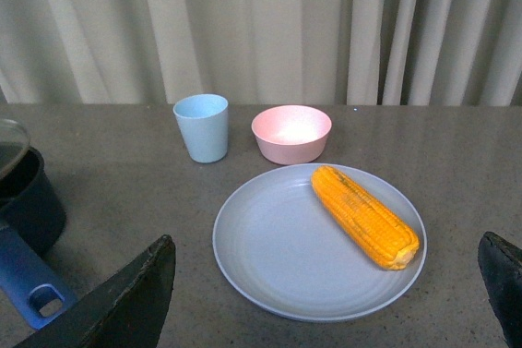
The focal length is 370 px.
The plate seen at (283, 253) - right of the hand or not? Write 1 for yes and 0 for no.
0
Is the plate seen at (283, 253) still farther away than 30 centimetres along the line the tool tip is pointing? Write 1 for yes and 0 for no.
0
